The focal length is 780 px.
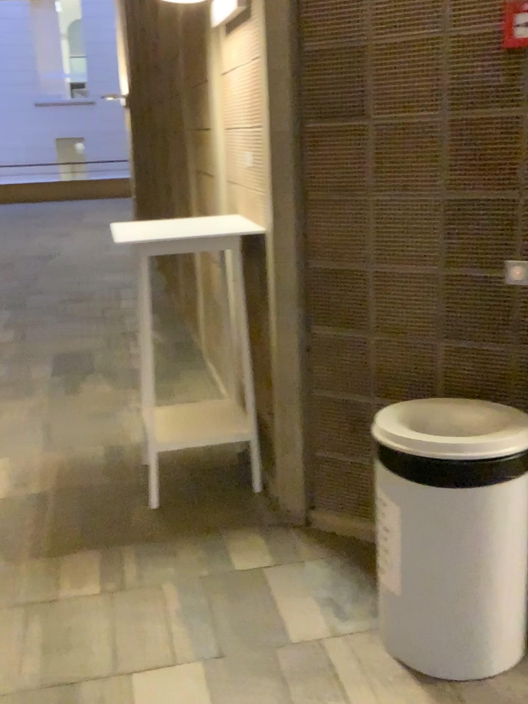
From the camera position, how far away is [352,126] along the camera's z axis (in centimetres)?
268

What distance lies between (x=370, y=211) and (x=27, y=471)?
214 centimetres

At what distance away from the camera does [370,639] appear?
248cm

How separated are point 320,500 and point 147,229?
130 centimetres

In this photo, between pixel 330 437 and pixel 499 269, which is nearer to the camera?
pixel 499 269

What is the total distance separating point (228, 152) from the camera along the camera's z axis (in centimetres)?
352

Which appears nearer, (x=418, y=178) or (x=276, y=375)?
(x=418, y=178)

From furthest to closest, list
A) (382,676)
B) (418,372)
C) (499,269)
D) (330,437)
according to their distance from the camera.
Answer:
(330,437) > (418,372) > (499,269) > (382,676)

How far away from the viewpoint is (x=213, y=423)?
3.75 m

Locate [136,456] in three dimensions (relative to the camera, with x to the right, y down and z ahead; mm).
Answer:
(-633, 519, 3906)

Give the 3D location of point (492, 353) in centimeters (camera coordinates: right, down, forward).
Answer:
(77, 1, 265)

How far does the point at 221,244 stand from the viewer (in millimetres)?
3159

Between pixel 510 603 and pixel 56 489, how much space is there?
210 centimetres

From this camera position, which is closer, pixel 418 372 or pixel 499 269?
pixel 499 269

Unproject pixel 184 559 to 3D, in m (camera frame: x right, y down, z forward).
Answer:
(-0.30, 0.78, 2.98)

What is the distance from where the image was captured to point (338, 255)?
2.83m

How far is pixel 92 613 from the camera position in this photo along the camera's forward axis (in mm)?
2658

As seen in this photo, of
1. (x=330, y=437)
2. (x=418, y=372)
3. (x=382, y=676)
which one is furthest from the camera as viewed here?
(x=330, y=437)

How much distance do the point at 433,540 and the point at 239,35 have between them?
2102mm

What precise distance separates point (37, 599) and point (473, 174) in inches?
81.4

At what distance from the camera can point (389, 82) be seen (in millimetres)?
2577

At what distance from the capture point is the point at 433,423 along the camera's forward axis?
232cm

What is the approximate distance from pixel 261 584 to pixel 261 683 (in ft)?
1.66
